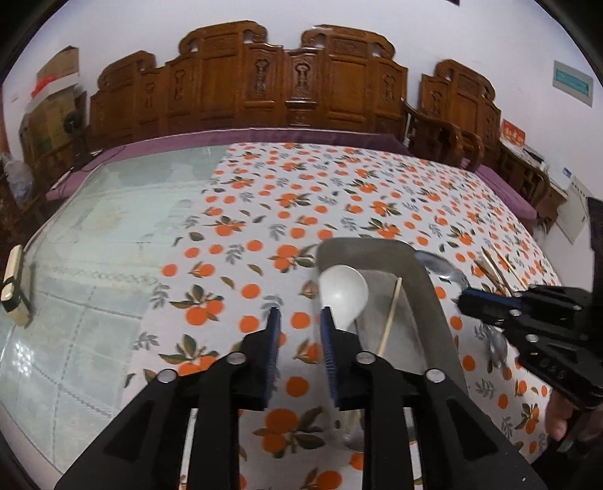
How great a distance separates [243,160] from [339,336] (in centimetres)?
51.4

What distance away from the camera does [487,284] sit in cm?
28.4

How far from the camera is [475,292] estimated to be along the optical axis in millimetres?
134

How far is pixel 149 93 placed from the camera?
911mm

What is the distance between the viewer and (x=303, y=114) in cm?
106.8

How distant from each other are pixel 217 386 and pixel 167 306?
0.701 feet

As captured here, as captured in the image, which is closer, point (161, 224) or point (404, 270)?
point (404, 270)

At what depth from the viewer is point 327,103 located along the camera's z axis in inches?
40.73

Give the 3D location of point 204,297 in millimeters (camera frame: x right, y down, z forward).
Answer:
(-111, 47, 249)

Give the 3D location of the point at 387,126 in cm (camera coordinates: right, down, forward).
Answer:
(48.5, -73.1, 108.6)

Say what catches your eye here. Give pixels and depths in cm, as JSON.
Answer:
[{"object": "orange-print tablecloth", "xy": [302, 196], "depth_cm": 40.3}, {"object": "grey metal tray", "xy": [426, 279], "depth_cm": 22.4}, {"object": "wooden chopstick", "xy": [390, 314], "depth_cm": 24.3}, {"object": "white plastic spoon", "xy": [343, 294], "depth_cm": 23.5}]

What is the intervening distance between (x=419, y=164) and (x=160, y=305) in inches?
28.16

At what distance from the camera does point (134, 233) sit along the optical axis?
323mm

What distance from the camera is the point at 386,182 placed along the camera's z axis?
0.47 metres

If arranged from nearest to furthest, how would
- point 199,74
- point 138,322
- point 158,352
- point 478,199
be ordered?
point 158,352, point 138,322, point 478,199, point 199,74

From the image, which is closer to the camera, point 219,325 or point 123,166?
point 219,325

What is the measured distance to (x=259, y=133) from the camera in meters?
0.98

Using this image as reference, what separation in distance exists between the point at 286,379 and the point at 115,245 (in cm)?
34.7
